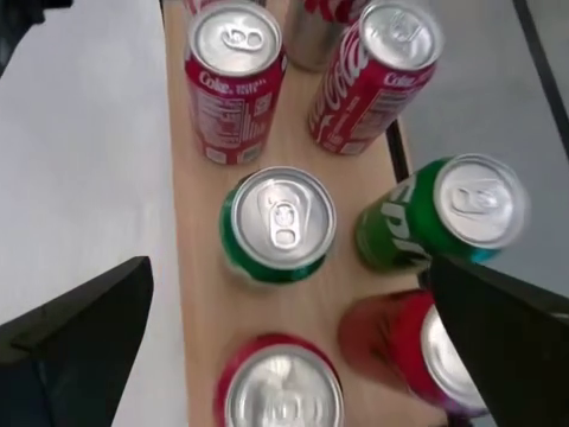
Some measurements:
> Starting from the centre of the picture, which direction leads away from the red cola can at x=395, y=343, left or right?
Left.
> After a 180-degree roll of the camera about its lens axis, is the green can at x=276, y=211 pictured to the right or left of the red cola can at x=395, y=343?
Right.
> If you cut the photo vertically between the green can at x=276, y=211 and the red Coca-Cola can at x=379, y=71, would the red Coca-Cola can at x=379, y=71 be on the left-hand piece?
No.
